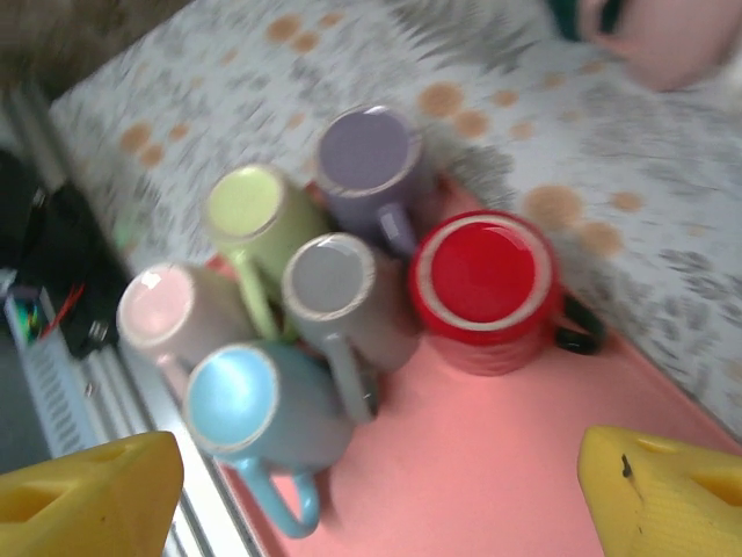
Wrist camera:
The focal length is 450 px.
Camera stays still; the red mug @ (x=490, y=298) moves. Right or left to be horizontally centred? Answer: left
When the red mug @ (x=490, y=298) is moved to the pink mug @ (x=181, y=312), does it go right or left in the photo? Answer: left
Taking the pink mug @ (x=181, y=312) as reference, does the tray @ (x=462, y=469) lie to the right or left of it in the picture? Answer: right
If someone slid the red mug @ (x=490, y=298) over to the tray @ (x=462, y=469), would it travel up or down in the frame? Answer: down
